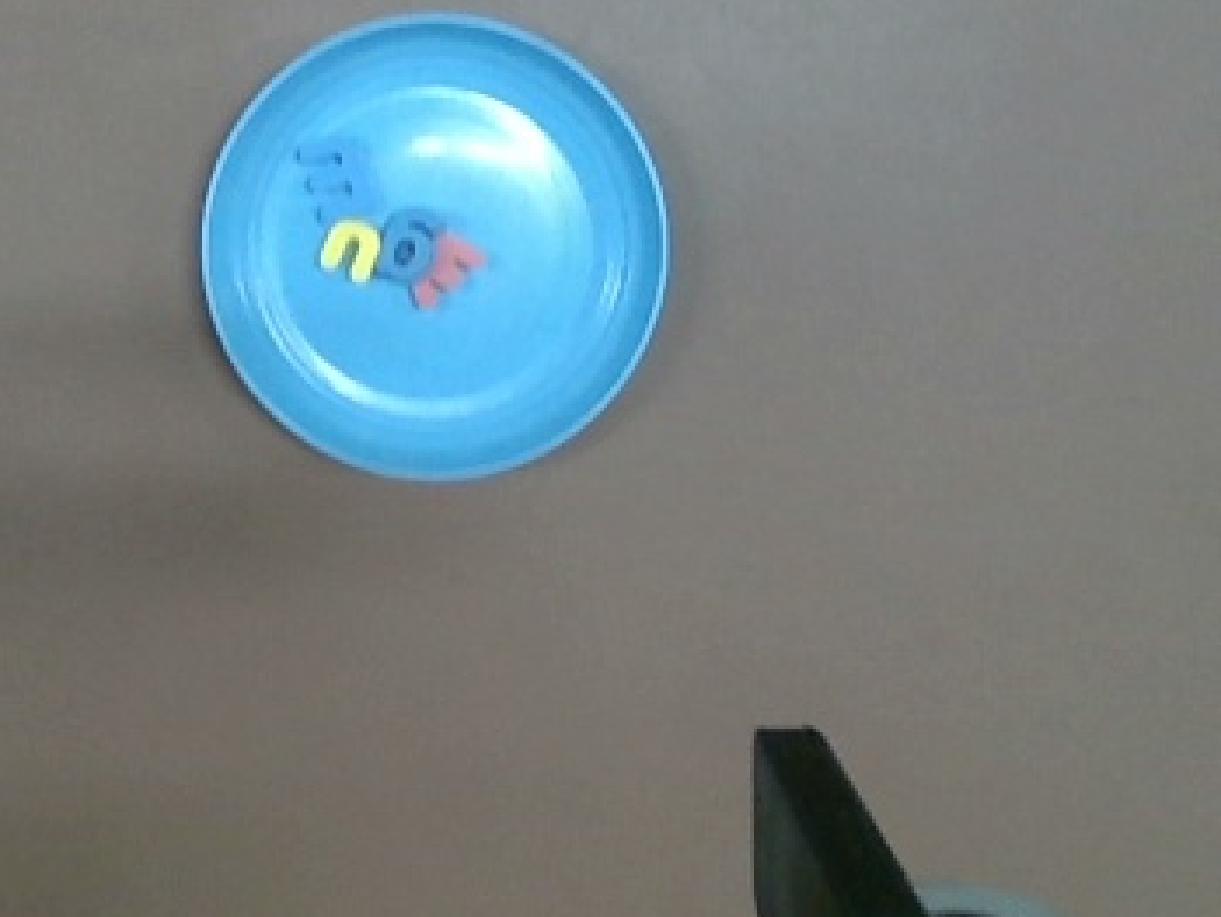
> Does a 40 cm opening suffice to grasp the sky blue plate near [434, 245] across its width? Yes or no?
Yes.
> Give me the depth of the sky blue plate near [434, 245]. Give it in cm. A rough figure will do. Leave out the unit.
59
